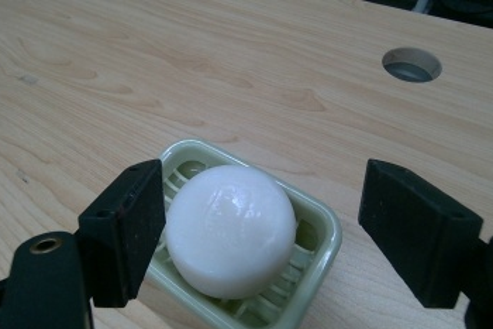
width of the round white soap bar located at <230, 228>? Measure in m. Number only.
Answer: 0.064
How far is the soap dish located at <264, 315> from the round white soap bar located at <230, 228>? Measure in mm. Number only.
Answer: 46
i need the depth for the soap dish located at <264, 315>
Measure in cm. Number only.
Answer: 14.8
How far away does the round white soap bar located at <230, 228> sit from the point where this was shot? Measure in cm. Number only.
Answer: 14.4
